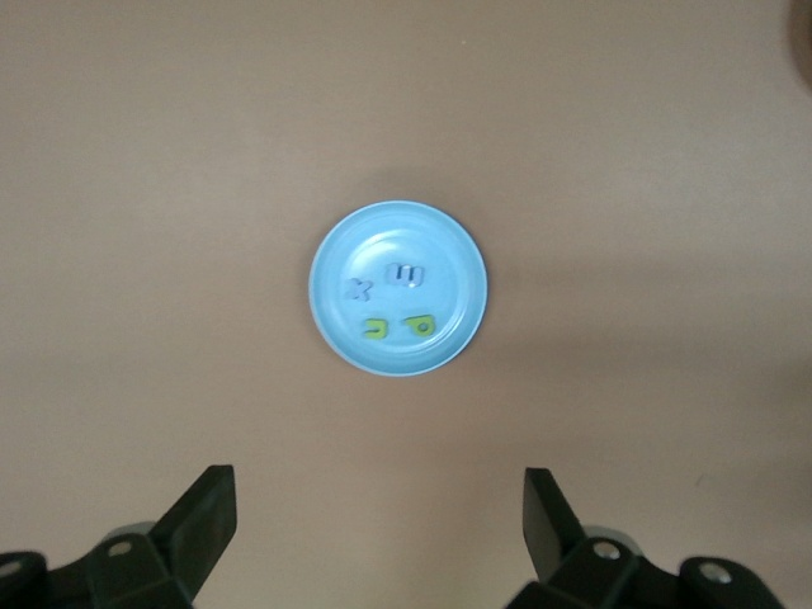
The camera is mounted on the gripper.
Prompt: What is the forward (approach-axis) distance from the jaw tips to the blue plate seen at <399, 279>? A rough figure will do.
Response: 41 centimeters

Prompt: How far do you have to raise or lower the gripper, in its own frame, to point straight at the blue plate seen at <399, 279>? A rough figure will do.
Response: up: 6 centimeters

